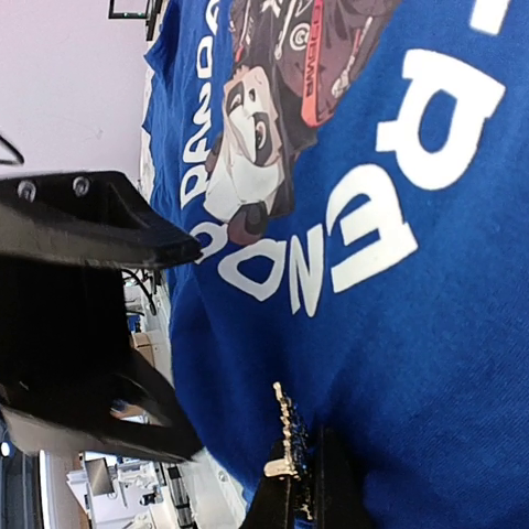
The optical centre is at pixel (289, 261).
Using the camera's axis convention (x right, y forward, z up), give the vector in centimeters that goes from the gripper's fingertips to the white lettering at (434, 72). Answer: (3.0, -2.3, 9.2)
